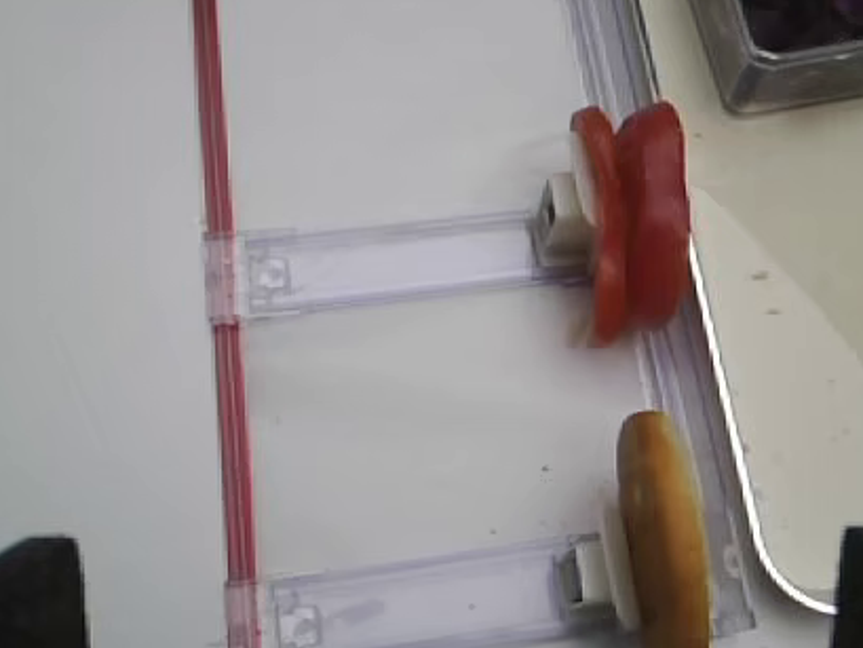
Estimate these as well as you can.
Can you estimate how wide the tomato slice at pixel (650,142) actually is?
0.8 in

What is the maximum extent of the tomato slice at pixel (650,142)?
3.1 in

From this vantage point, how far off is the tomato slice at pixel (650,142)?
14.4 in

